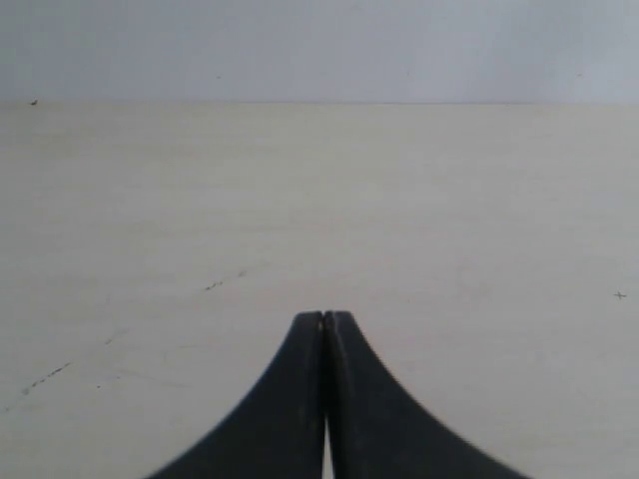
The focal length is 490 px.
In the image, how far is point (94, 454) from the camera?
27.0cm

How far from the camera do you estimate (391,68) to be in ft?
2.161

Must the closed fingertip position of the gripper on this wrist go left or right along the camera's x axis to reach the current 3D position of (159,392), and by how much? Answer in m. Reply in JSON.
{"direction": "left", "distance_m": 0.098}

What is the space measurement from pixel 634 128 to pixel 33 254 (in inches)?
27.74

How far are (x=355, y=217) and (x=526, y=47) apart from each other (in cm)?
39.0

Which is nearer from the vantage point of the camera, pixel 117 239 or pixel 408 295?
pixel 408 295

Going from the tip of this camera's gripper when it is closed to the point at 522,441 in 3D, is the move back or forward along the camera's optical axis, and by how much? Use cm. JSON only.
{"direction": "forward", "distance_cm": 16.7}

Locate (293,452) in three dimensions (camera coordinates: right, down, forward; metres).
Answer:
(-0.003, 0.030, 0.064)

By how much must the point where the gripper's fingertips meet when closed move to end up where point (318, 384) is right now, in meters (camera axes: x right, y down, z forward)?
(-0.002, -0.002, -0.032)

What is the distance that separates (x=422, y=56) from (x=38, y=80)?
19.22 inches

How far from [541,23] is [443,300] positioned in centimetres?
45.9

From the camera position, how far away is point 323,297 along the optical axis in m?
0.372

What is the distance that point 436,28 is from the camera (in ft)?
2.082

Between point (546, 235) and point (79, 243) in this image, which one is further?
point (546, 235)

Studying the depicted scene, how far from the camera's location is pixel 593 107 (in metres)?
0.705

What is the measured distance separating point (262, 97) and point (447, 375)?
1.510 ft

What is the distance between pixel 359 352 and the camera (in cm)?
9.4

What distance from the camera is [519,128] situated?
637 millimetres

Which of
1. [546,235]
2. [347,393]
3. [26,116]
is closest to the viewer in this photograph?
[347,393]

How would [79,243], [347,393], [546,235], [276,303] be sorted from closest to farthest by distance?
[347,393] → [276,303] → [79,243] → [546,235]

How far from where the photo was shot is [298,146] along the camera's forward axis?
1.862ft

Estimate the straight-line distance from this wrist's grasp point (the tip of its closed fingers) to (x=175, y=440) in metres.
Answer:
0.201

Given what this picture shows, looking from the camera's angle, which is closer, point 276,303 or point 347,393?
point 347,393

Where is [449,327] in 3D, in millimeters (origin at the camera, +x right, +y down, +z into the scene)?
(95, 79, 353)

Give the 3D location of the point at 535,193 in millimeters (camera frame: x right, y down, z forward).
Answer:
(224, -25, 508)

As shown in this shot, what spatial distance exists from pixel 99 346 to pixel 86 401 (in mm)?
40

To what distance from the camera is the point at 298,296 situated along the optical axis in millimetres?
371
